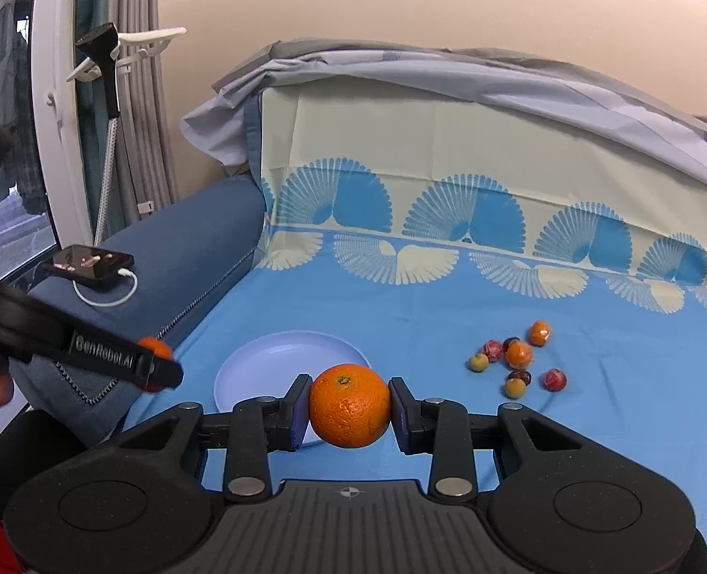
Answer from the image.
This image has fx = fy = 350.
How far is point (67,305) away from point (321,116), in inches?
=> Around 25.0 in
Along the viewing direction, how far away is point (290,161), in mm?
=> Around 762 mm
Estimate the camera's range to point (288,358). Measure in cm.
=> Around 48.0 cm
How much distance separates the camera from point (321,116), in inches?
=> Around 28.7 in
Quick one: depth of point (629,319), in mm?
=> Around 524 mm
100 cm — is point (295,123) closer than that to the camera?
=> Yep
